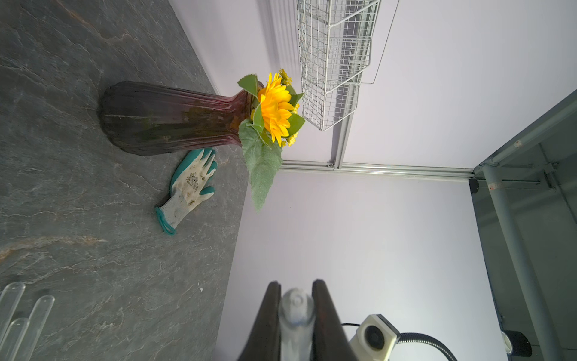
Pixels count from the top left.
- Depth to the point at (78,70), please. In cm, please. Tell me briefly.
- Roughly 24.6 centimeters.
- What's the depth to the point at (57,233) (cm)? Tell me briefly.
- 23.2 centimeters, roughly.
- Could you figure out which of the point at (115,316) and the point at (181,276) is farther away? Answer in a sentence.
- The point at (181,276) is further away.
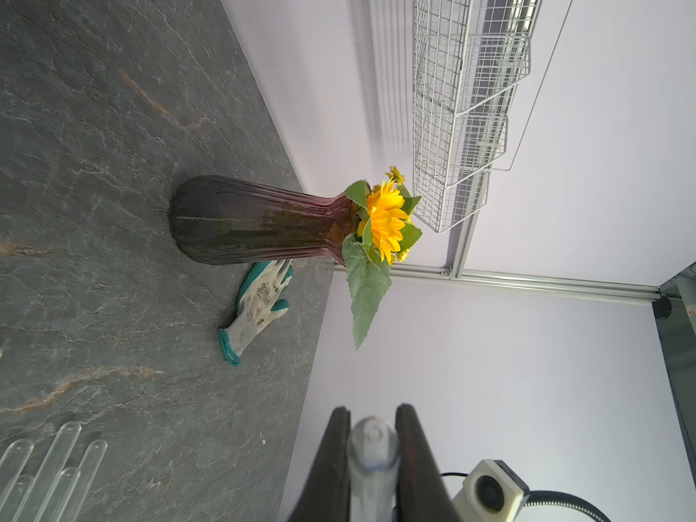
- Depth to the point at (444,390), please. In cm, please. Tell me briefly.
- Roughly 78.2 centimeters.
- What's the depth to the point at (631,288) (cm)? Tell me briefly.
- 78.9 centimeters, roughly.
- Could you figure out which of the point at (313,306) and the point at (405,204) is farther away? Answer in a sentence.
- The point at (313,306) is further away.
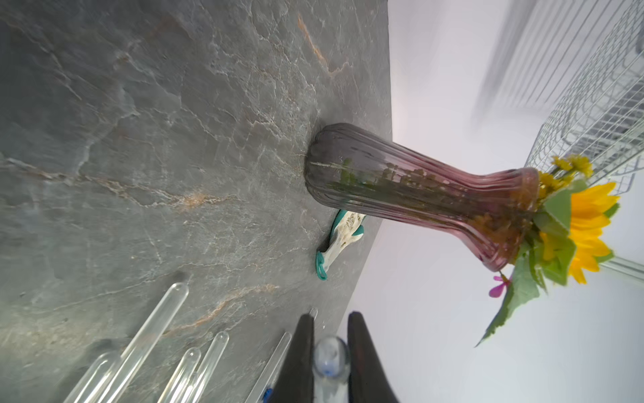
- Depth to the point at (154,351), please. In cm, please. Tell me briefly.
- Roughly 17.0 centimeters.
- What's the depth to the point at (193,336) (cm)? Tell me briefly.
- 19.9 centimeters, roughly.
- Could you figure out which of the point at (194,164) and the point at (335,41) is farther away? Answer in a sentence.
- The point at (335,41) is further away.
